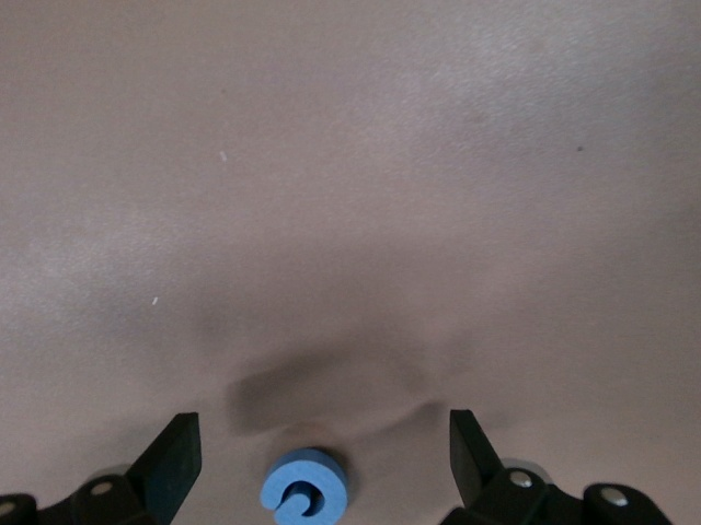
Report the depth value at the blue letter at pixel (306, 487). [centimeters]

Somewhere near 15.9 centimeters.

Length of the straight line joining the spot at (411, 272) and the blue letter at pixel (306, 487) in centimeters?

About 9.0 centimeters, straight-line.

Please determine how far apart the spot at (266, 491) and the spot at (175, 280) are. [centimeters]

Straight line: 8.5 centimeters.

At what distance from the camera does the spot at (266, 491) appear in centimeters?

Roughly 15.5 centimeters.

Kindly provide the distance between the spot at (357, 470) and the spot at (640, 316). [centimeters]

It's about 12.0 centimeters.

